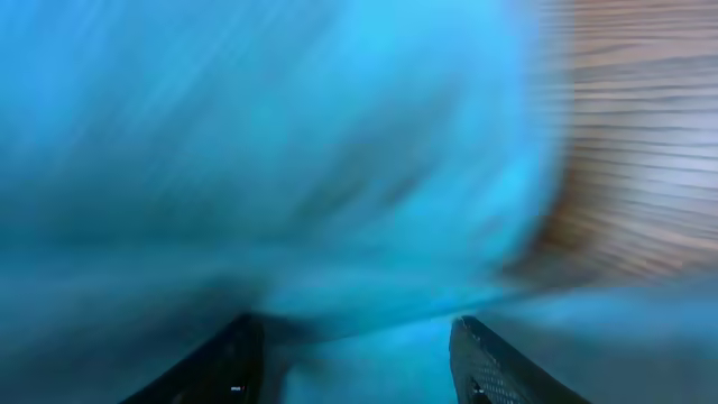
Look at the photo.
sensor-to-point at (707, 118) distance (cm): 23
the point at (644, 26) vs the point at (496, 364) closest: point at (496, 364)
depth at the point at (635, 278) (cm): 25
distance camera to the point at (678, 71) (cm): 24
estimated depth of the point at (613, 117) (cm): 26
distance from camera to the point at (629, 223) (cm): 25
